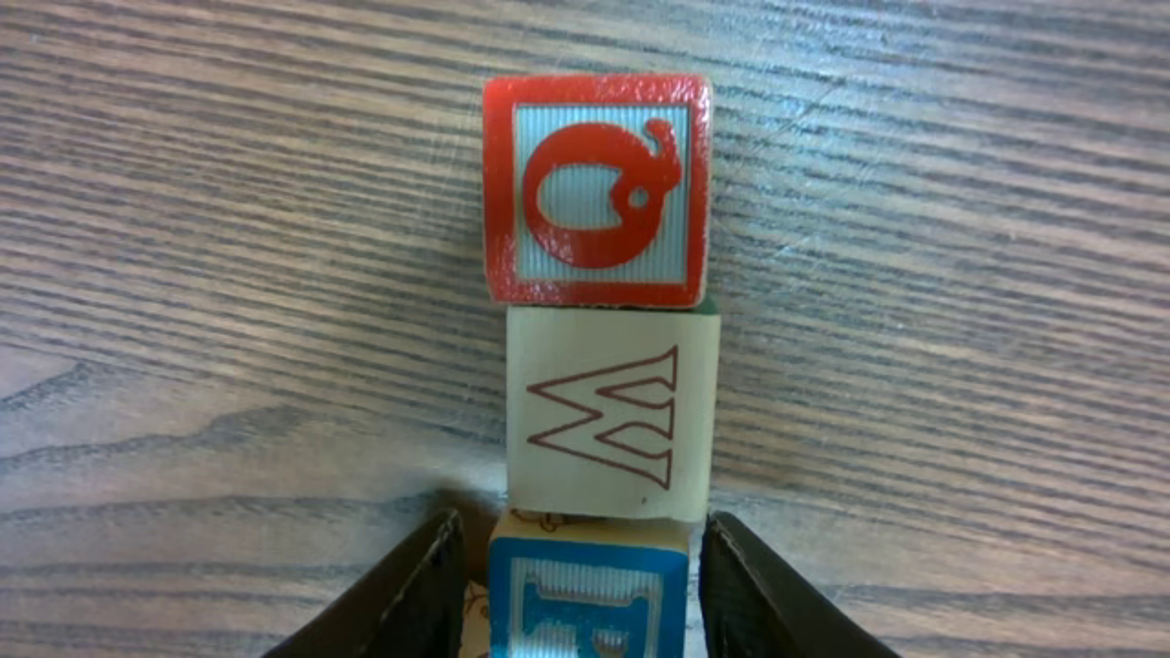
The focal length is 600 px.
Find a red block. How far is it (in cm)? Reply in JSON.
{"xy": [595, 137], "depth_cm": 7.6}
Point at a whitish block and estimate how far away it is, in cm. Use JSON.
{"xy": [611, 368], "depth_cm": 8.1}
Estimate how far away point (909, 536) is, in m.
0.112
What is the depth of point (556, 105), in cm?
7.6
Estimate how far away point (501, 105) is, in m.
0.077
